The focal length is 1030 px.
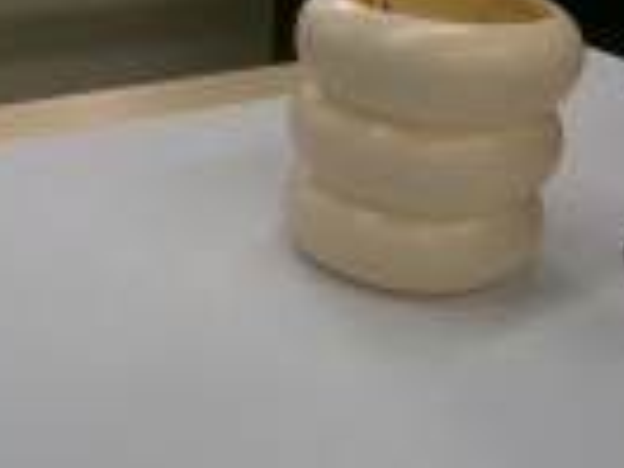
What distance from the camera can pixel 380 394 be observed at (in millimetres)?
321

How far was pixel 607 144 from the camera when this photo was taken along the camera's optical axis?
0.560 meters

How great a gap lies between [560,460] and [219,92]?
398 mm

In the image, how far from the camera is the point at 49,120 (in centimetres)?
57.4

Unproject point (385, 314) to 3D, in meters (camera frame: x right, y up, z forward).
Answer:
(0.026, -0.029, 0.368)

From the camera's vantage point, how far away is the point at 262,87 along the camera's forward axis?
2.138ft

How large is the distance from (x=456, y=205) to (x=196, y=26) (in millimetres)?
1569

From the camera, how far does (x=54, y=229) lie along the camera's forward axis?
0.404m

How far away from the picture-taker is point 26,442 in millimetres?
280

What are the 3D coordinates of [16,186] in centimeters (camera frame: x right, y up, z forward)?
(-12.6, 2.0, 43.4)

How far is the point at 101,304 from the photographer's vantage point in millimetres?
354

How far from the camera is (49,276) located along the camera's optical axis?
0.369 metres

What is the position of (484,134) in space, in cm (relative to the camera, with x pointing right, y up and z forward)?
(5.7, 3.2, 35.5)

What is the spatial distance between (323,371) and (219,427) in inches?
1.84

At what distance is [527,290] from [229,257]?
0.377ft

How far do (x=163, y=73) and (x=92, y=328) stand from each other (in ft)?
5.136

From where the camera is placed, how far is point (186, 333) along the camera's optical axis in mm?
343

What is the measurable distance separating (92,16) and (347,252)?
57.35 inches
